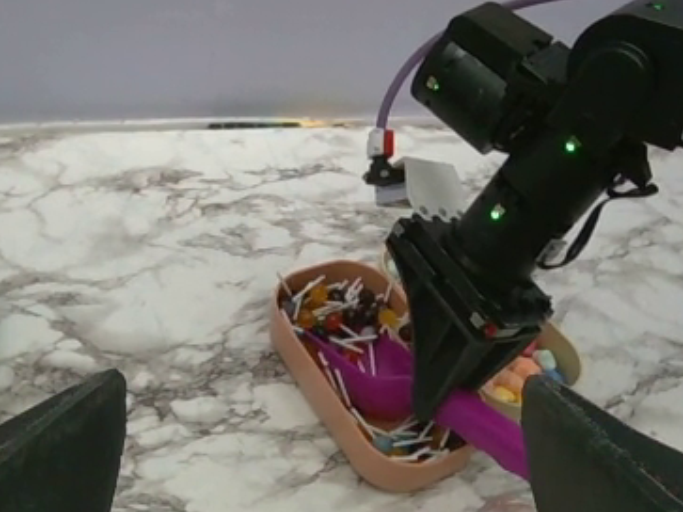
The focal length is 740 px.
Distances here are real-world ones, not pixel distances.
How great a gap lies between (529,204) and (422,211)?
8.5cm

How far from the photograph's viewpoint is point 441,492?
509mm

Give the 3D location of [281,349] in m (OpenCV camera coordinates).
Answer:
(-0.045, 0.071, 0.556)

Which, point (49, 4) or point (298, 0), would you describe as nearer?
point (49, 4)

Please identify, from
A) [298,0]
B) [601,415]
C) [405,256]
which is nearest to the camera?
[601,415]

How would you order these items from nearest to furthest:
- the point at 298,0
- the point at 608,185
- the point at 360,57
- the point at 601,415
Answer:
the point at 601,415 → the point at 608,185 → the point at 298,0 → the point at 360,57

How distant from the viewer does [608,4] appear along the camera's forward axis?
875mm

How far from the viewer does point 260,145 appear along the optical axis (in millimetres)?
766

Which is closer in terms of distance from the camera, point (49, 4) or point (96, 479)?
point (96, 479)

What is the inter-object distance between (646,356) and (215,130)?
47.3cm

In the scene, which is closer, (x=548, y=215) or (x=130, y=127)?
(x=548, y=215)

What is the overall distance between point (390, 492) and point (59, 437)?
16.36 inches

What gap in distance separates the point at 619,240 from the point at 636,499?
28.64 inches

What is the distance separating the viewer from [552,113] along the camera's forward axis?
39.8 centimetres

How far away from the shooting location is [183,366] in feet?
1.793

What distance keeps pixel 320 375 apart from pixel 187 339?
4.71 inches

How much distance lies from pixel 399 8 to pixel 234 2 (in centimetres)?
17.6

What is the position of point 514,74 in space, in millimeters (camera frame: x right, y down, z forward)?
(95, -99, 407)

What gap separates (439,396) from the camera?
46.9cm

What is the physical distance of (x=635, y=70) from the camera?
35.5 cm

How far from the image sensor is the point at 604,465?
0.326 ft

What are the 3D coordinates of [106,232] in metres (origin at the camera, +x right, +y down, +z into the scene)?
(-0.200, -0.020, 0.634)

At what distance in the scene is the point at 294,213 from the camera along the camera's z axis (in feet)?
2.288
